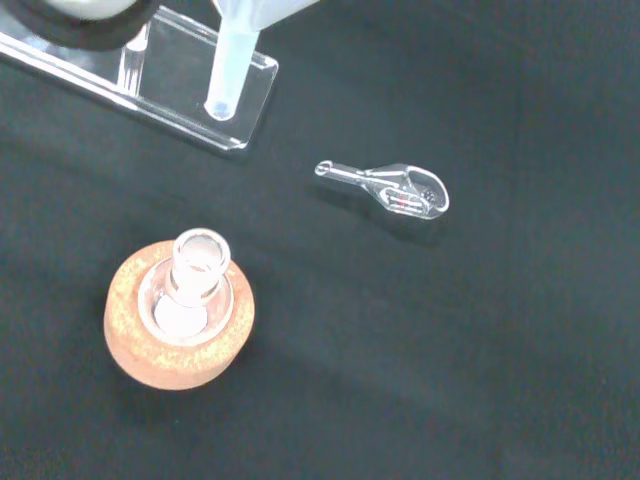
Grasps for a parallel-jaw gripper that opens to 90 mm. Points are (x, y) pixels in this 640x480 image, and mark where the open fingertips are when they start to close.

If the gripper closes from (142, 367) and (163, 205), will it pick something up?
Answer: Yes

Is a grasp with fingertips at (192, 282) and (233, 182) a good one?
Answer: No

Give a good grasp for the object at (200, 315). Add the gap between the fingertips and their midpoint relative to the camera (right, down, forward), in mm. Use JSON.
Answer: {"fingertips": [[124, 238], [263, 287]], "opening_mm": 76, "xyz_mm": [-66, 12, 320]}

